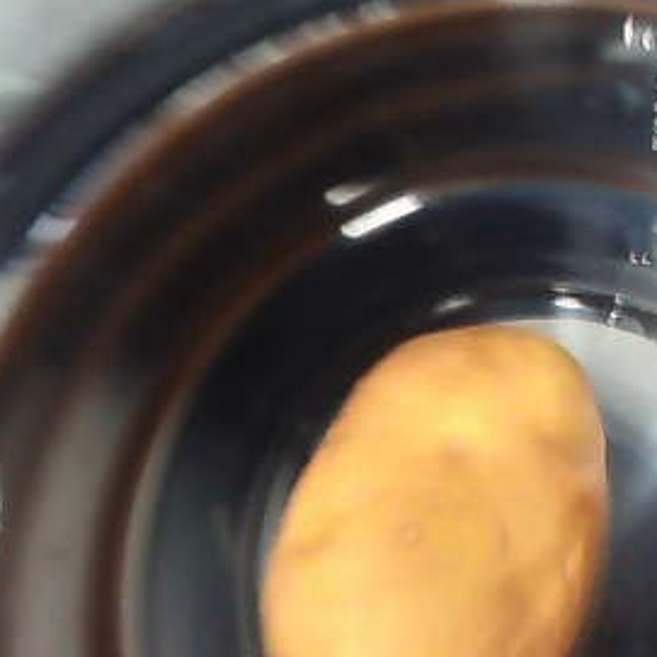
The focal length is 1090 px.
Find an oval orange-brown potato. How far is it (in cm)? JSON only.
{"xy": [440, 546], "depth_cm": 19.4}
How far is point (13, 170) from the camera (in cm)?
21.8
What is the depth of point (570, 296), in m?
0.282
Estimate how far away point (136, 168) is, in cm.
22.6
